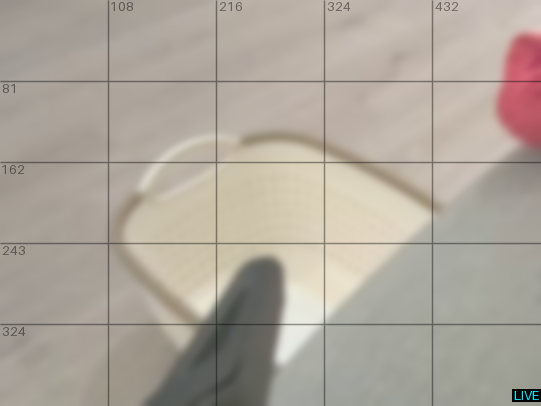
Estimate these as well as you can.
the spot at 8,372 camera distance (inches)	27.3
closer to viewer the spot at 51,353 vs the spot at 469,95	spot at 51,353
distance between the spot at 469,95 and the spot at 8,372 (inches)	29.2
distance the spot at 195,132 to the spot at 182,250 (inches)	12.8
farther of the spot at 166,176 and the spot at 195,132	spot at 195,132
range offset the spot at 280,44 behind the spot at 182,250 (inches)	19.1
